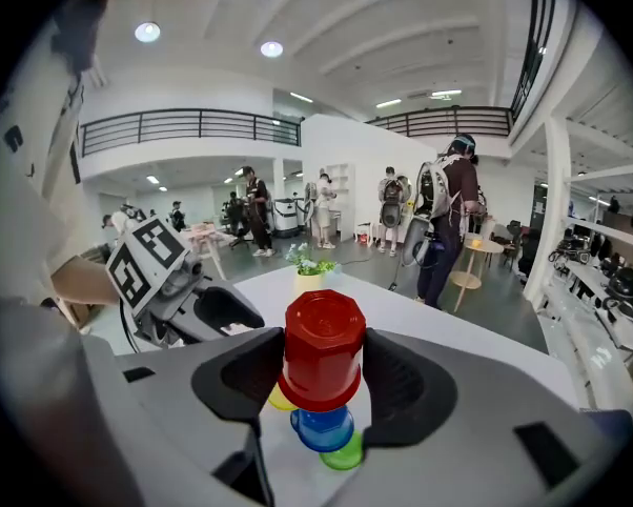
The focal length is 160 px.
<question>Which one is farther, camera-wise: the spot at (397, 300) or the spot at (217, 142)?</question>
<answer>The spot at (217, 142)</answer>
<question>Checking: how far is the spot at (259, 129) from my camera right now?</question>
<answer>368.6 centimeters</answer>
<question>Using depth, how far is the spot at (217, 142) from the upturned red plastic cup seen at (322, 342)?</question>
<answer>478.1 centimeters</answer>
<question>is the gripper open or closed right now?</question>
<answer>closed around a red cup</answer>
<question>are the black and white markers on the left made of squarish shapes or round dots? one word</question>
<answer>squarish</answer>
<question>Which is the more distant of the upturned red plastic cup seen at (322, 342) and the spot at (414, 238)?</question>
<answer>The spot at (414, 238)</answer>
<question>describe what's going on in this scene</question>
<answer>a gripper is holding a red cup above a white table, with blue, green and yellow cups below it. behind the table is a big bright room with several people standing around, some wearing backpack-like gear. there's a potted plant on the table and a railed upper level in the background.</answer>
